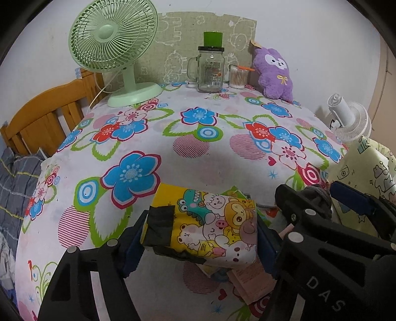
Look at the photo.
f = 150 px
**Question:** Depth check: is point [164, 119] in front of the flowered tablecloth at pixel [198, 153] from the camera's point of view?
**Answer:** no

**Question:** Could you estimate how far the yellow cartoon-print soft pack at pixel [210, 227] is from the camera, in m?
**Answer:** 0.092 metres from the camera.

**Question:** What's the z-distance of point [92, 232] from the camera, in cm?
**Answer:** Depth: 12.6 centimetres.

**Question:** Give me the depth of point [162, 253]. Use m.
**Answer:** Estimated at 0.084 metres.

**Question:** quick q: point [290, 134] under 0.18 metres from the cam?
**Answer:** no

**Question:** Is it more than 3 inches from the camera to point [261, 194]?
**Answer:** yes

